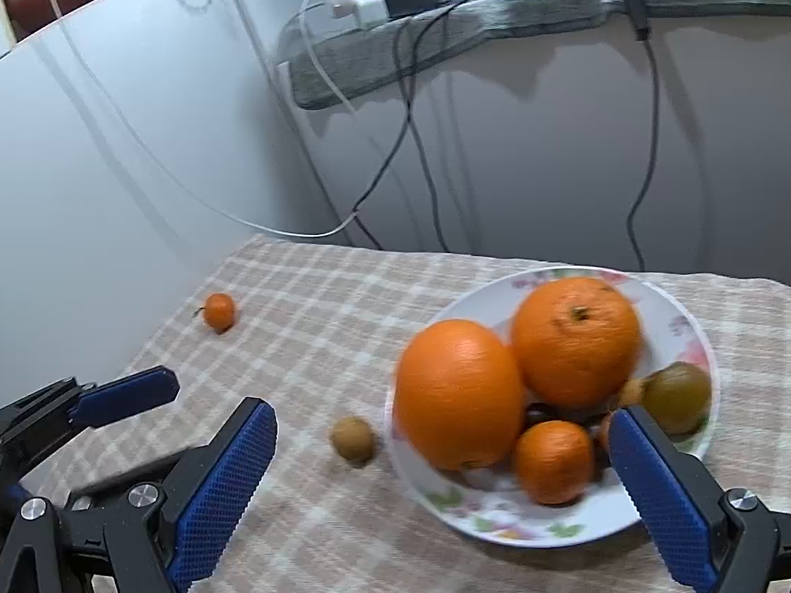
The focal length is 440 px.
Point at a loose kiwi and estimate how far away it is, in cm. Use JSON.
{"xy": [353, 441], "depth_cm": 24.2}
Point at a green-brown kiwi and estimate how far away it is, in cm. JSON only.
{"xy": [678, 398], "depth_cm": 16.8}
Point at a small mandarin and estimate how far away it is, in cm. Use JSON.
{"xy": [220, 312], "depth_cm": 40.0}
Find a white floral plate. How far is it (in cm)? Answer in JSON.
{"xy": [685, 320], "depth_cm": 21.6}
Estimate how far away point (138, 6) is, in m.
0.358
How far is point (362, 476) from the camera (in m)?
0.242
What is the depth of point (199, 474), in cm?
7.6
